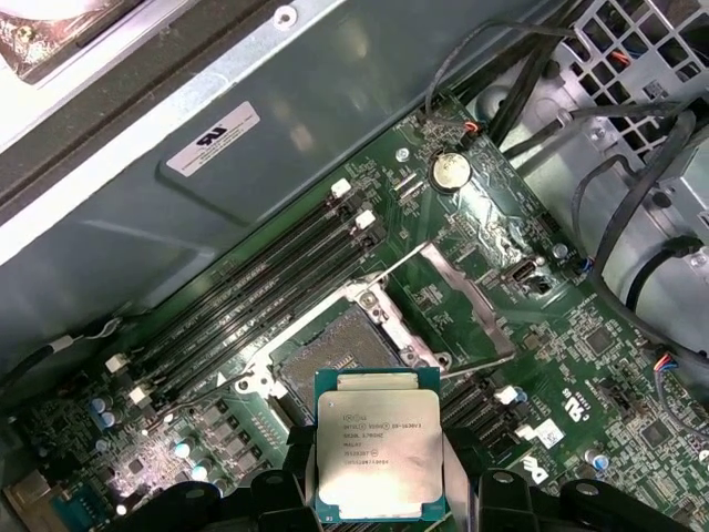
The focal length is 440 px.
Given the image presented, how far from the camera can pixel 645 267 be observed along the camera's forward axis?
24.3 cm

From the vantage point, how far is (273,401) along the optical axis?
0.773 feet

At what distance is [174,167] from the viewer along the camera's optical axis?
0.428 feet

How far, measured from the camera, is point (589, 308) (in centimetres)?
23.8

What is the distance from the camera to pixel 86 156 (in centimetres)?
9.3

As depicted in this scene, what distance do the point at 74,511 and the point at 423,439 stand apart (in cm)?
20.3

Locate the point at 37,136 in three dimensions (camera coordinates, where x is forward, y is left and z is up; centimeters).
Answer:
(9.2, 6.7, 2.9)

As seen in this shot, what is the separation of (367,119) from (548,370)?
0.164 meters

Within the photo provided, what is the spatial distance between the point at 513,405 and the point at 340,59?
181mm

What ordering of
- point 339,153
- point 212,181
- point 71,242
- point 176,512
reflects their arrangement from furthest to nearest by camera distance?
point 339,153 → point 212,181 → point 71,242 → point 176,512

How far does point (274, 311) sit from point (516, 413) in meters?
0.136

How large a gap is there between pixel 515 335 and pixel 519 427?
4.8 cm

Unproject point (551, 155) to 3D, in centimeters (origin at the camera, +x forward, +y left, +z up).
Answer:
(25.5, -11.5, 6.8)

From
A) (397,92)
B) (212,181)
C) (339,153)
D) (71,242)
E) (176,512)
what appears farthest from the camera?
(339,153)

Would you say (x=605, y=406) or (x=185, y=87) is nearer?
(x=185, y=87)

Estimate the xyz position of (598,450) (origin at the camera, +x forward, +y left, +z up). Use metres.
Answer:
(0.235, -0.133, -0.097)

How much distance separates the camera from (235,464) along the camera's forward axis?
0.776 feet

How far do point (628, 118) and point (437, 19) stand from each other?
0.448ft

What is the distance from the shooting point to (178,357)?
24.0 centimetres

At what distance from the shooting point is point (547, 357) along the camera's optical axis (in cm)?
23.8

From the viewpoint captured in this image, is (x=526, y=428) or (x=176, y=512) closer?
(x=176, y=512)

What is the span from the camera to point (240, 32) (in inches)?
3.69

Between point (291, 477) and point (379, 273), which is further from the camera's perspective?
point (379, 273)
